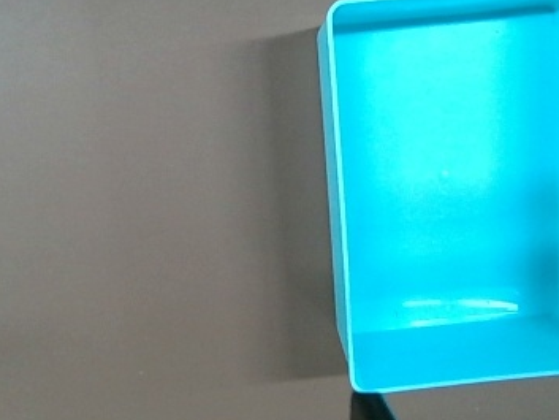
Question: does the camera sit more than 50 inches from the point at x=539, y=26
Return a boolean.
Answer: false

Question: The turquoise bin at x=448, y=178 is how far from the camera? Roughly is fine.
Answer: around 24 inches

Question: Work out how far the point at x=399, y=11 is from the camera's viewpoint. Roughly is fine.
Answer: around 21 inches

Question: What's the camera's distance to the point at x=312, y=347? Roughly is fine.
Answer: around 25 inches

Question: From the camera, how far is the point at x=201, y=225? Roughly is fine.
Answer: around 23 inches

